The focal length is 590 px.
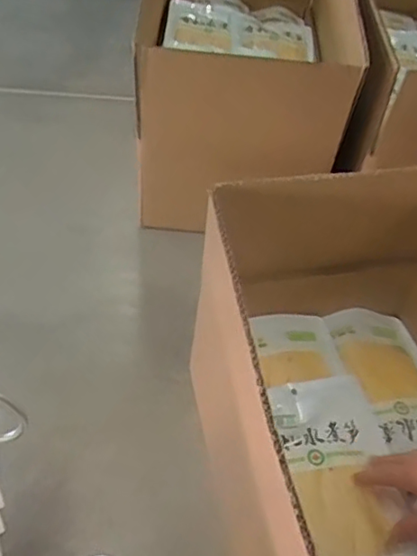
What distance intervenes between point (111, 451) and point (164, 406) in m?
0.095

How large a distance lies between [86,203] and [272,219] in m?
0.468

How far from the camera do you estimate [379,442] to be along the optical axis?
2.148 ft

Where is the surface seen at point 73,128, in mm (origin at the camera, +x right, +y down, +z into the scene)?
(-266, -294, 1146)

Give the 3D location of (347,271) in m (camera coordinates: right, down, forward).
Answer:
(0.180, -0.008, 0.774)

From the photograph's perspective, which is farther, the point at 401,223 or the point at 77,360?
the point at 77,360

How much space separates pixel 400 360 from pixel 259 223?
0.272 meters

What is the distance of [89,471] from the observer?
0.750 metres

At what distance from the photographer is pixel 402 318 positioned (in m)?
0.820

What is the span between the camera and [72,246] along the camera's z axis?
101.6 centimetres

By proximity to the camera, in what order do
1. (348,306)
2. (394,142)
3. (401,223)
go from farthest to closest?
(394,142) > (348,306) > (401,223)

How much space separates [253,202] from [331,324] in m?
0.225

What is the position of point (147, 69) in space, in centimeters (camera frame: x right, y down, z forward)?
(-8.3, -28.2, 79.1)

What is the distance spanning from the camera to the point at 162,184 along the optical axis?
0.936 meters

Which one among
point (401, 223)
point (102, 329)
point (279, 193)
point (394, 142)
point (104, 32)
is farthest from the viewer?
point (104, 32)

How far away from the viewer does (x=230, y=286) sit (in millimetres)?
522

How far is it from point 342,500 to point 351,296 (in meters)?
0.289

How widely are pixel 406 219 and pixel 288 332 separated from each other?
19.9 centimetres

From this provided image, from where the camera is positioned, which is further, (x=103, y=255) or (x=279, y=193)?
(x=103, y=255)

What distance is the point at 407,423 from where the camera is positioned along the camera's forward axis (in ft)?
2.261

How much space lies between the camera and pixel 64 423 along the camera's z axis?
2.613 feet

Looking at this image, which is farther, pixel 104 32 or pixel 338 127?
pixel 104 32

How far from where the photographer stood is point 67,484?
742 mm
